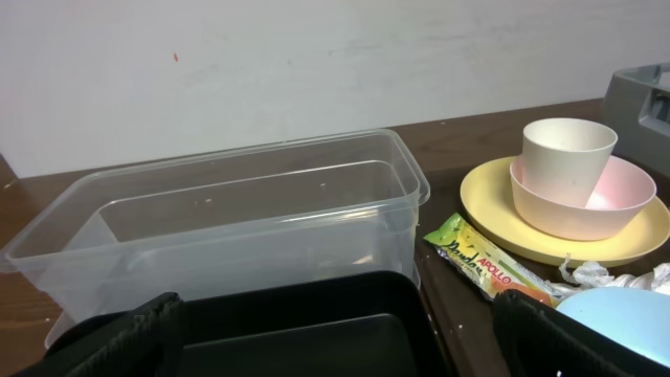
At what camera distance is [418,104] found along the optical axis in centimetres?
59.3

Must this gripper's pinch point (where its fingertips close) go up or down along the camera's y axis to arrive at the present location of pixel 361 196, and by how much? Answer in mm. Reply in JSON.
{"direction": "up", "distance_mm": 25}

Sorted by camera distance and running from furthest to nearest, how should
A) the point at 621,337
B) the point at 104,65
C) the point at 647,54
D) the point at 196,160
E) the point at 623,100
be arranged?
the point at 647,54 → the point at 104,65 → the point at 623,100 → the point at 196,160 → the point at 621,337

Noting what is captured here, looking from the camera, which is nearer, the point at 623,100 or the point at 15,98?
the point at 623,100

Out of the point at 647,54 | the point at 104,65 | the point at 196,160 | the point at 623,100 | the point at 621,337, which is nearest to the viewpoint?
the point at 621,337

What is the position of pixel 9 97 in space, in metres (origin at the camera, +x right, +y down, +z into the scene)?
(-0.513, -0.143, 0.528)

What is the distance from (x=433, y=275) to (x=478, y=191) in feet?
0.464

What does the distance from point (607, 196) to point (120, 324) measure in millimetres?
402

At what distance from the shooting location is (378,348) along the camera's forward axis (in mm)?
254

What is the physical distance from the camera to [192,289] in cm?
26.1

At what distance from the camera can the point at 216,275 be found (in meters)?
0.254

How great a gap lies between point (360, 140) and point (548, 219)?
0.627 feet

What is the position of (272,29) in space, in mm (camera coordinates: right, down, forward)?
(-97, -240, 511)

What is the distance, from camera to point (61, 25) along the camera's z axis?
0.482m

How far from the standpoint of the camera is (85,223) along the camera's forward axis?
0.328 m

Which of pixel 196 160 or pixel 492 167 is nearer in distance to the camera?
pixel 196 160

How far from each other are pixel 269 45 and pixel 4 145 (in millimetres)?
481

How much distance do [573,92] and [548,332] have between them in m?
0.684

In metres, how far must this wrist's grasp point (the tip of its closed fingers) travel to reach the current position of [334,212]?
0.143

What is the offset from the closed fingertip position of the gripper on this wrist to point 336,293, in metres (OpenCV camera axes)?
(0.000, 0.049, 0.173)

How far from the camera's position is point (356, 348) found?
0.256m

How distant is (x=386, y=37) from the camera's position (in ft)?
1.741

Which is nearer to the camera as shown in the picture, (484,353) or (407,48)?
(484,353)

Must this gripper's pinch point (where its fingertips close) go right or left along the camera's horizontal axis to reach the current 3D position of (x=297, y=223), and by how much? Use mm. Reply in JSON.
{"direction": "left", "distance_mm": 26}

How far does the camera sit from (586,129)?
328mm

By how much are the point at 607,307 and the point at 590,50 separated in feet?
1.744

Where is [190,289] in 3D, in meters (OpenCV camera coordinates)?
(-0.113, 0.077, 0.261)
